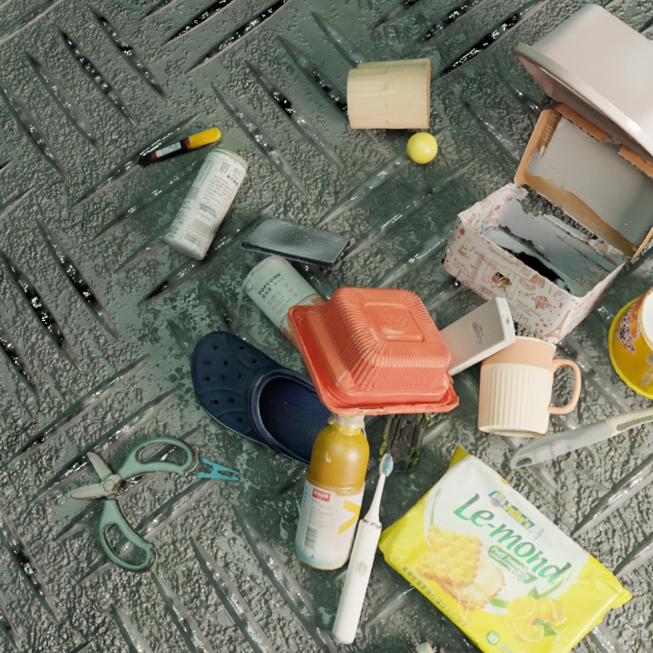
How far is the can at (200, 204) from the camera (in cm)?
111.5
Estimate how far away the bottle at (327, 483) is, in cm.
94.7
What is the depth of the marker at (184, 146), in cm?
117.1
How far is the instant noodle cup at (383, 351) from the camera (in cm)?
94.9
